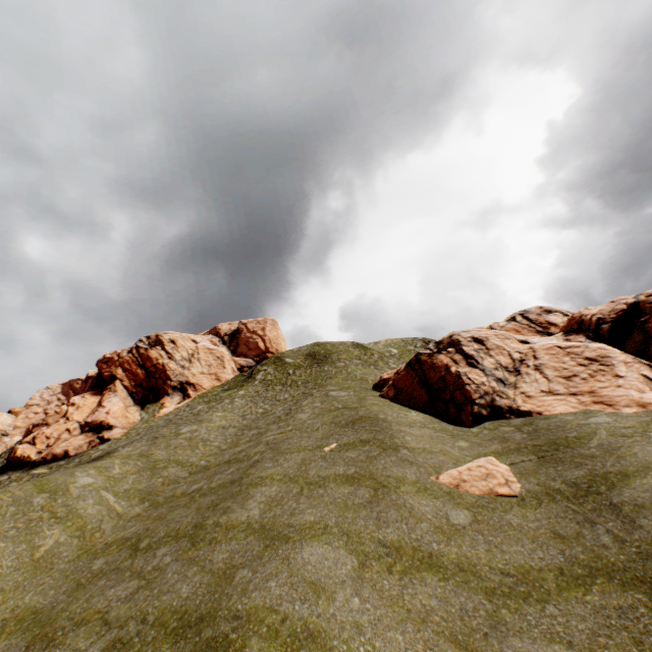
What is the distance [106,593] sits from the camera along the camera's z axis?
33.9 ft

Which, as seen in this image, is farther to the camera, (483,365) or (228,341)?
(228,341)

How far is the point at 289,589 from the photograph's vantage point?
819cm

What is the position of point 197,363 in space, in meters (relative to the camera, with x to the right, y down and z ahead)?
(-18.25, 5.26, 46.16)

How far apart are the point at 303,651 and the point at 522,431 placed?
13374 mm

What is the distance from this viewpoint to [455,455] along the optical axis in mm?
14781

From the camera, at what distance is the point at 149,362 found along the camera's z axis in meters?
43.5

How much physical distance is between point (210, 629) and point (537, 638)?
23.5 feet

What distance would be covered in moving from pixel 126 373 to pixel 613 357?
49171mm

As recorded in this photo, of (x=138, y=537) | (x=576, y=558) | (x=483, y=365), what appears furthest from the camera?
(x=483, y=365)

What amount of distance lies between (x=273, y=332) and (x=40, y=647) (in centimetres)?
4422

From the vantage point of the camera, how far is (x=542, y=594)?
752cm

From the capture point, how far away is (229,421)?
29.1 meters

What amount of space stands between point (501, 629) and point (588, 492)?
5.44 m

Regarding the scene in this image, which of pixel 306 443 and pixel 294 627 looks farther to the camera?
pixel 306 443

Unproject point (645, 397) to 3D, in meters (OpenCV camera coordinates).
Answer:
(14.10, 3.17, 14.39)

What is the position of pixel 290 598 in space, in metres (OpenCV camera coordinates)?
(-0.86, 6.63, 7.93)

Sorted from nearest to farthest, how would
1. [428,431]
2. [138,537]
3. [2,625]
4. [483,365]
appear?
[2,625] → [138,537] → [428,431] → [483,365]

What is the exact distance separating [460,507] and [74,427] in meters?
41.0

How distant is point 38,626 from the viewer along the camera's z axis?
9.82 metres

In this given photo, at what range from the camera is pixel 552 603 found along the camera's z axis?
285 inches

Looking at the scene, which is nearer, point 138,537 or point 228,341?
point 138,537

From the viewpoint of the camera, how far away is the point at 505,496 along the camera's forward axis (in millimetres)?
11344
